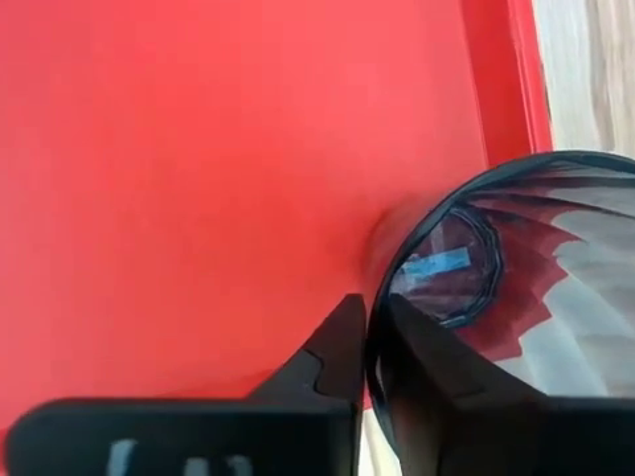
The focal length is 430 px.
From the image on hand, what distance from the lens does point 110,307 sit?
0.21 metres

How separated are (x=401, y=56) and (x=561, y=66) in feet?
0.25

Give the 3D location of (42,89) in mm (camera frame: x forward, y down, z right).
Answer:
(197, -67, -124)

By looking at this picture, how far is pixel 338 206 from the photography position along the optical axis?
203 millimetres

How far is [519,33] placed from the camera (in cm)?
17.3

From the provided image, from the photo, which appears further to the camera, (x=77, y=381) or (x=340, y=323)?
(x=77, y=381)

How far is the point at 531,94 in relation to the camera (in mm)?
177

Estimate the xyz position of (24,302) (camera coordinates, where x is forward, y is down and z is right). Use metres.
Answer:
(0.207, 0.031, -0.139)

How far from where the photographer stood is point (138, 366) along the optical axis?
21.0 centimetres

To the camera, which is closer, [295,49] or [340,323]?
[340,323]

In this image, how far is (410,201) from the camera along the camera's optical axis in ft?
0.67

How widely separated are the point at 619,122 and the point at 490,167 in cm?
6.9

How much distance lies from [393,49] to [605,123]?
0.11 metres

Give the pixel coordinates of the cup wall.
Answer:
(564, 304)

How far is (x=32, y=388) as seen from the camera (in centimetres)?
21.1

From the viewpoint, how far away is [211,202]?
7.98 inches

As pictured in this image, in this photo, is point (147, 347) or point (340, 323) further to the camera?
point (147, 347)

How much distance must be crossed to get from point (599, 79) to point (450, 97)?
0.242 feet
